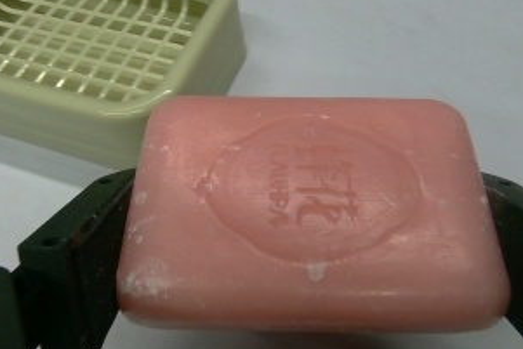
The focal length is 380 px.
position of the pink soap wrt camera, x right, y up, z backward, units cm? 0.8, -0.9, -7.2
